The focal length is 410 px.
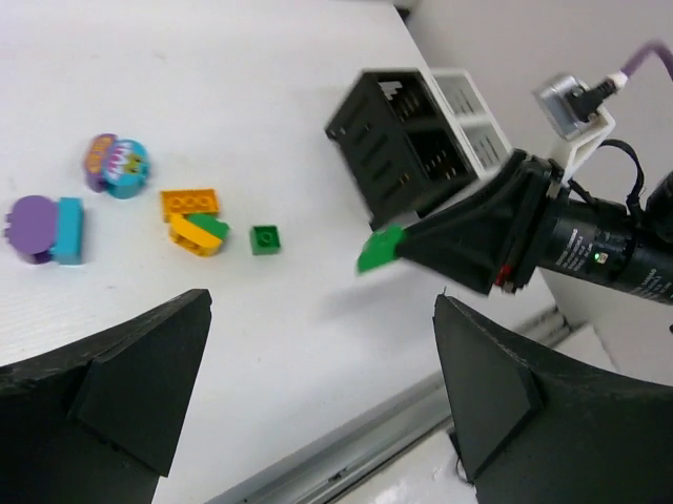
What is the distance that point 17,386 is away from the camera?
0.06m

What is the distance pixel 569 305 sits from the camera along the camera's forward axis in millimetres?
774

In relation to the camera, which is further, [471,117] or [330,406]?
[471,117]

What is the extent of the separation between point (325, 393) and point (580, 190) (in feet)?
1.14

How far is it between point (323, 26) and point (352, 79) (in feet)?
0.40

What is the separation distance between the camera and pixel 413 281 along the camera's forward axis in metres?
0.62

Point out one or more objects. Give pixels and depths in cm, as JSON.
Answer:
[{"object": "black bin", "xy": [405, 147], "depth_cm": 52.3}, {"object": "flat green brick", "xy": [265, 239], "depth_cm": 52.3}, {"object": "orange brick", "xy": [189, 201], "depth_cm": 49.2}, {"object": "yellow brick", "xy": [189, 235], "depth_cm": 46.4}, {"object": "white bins", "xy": [473, 116], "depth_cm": 62.0}]

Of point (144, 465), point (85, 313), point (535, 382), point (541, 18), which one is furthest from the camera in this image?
point (541, 18)

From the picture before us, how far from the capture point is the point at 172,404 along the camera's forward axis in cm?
11.9

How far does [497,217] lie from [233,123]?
42.4 centimetres

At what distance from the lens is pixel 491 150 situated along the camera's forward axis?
2.103ft

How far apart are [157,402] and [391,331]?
0.48m

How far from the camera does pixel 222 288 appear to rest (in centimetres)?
48.9

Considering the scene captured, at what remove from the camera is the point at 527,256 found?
29.3cm

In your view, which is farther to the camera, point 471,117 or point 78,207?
point 471,117

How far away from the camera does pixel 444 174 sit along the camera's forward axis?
0.59m

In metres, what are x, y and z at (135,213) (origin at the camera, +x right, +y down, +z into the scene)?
(-0.234, -0.049, 0.477)

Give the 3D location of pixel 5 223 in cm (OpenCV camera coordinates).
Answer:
(-33.8, -3.3, 41.7)
